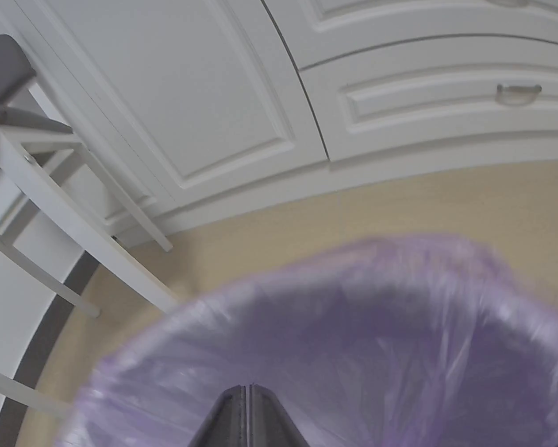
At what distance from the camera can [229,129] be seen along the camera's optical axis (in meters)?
0.448

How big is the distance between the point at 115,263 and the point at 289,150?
1.230 ft

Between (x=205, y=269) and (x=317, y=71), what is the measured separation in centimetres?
44.9

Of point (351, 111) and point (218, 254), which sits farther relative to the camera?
point (218, 254)

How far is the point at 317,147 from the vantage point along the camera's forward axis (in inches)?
18.03

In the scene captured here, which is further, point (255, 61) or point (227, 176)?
point (227, 176)

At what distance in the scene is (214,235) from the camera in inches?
23.35

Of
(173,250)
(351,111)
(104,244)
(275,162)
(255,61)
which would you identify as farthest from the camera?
(173,250)

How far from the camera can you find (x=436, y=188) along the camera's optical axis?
16.71 inches

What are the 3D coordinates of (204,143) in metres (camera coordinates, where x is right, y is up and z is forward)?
(-0.154, 0.175, 0.472)

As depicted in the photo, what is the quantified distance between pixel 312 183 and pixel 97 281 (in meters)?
0.860

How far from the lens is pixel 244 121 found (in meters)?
0.434

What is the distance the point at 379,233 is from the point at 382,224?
0.070 ft

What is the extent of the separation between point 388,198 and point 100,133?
66.7 cm

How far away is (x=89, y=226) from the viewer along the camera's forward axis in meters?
0.196

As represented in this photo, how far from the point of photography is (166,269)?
56.8 cm

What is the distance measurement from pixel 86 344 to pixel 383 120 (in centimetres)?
91.6

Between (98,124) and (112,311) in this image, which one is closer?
(98,124)

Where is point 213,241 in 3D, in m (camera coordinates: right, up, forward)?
(-0.168, -0.044, 0.572)

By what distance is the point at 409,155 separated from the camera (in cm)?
44.2

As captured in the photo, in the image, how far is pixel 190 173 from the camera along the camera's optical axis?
1.730ft

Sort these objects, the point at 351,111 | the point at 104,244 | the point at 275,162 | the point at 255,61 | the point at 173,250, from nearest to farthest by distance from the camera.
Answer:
the point at 104,244 < the point at 255,61 < the point at 351,111 < the point at 275,162 < the point at 173,250

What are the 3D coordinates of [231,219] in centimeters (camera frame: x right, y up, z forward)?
(-12.7, 1.3, 61.6)
